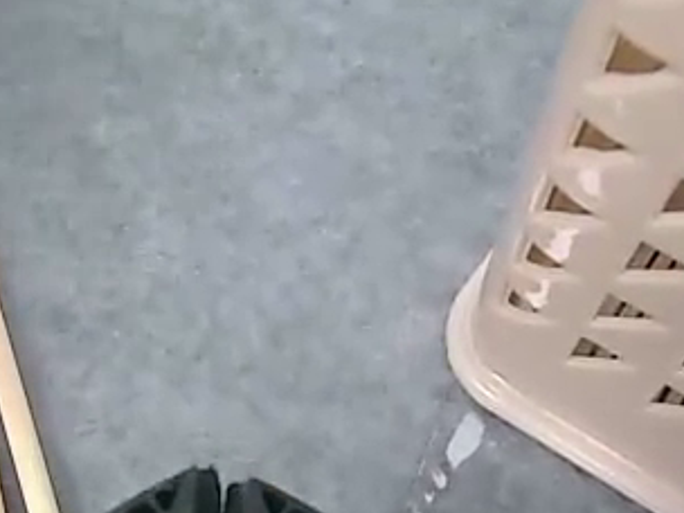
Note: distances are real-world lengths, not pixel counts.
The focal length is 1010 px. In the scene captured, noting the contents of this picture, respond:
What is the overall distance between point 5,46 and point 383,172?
99mm

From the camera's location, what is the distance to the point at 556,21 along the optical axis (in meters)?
0.27

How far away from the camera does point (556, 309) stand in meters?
0.17

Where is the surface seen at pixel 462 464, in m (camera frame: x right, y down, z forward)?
(0.024, 0.042, 0.203)

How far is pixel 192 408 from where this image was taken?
0.674 feet

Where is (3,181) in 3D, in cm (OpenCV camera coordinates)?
(-7.8, -1.7, 23.2)

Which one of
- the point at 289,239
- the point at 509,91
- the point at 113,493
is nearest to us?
the point at 113,493

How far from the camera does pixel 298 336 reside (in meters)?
0.22

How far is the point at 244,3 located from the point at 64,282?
91 millimetres

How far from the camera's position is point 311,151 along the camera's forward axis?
24.2 centimetres

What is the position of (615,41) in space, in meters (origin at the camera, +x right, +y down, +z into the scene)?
(0.033, -0.026, 0.128)

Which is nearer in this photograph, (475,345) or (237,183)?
(475,345)

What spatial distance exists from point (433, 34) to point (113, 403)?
0.12 metres

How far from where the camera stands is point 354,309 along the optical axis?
8.67 inches

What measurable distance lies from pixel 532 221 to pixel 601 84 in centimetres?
3.4

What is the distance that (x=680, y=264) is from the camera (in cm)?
14.9

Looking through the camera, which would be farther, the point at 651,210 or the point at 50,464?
the point at 50,464

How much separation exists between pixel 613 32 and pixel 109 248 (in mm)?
131

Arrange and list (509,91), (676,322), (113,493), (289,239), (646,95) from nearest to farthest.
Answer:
(646,95) < (676,322) < (113,493) < (289,239) < (509,91)

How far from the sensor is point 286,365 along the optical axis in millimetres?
212

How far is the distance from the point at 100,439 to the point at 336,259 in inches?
2.56

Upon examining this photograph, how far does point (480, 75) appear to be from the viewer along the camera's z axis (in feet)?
0.84
